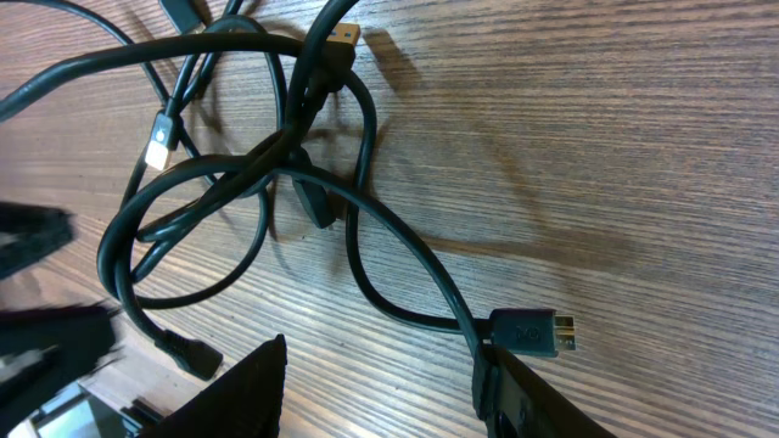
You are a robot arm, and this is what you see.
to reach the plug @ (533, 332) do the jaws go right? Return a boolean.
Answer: True
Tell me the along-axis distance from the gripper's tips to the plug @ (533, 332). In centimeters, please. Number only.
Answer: 2.7
